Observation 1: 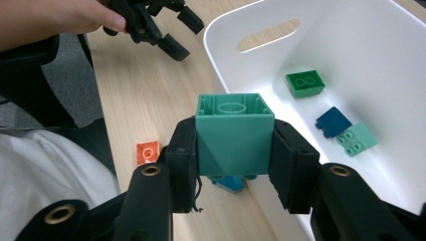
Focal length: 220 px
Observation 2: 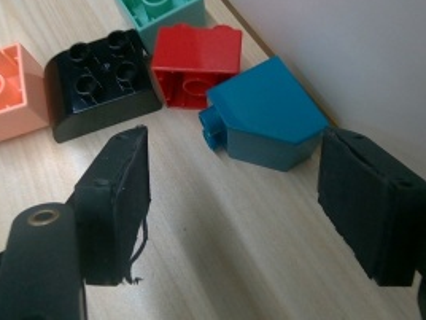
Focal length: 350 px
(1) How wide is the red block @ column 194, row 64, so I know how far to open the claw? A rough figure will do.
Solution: Around 31 millimeters, I'd say.
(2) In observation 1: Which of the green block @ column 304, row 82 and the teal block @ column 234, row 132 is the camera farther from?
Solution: That would be the green block.
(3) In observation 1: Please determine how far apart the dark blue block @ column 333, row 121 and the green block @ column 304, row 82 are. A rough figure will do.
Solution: Best guess: 69 millimeters.
